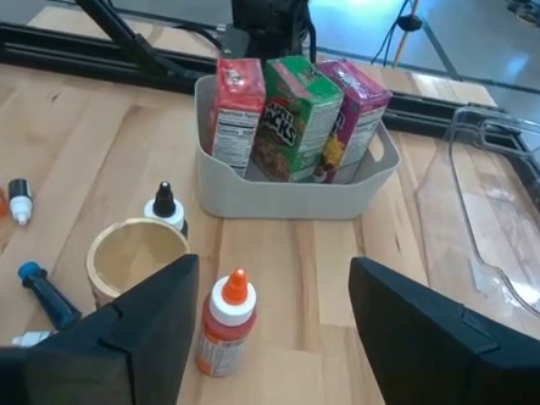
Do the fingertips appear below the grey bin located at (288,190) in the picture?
yes
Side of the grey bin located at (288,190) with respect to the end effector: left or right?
right
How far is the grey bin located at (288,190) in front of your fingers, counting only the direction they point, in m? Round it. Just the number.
0.26
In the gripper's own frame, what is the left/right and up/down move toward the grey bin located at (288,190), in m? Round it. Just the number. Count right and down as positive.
[0.03, 0.07]
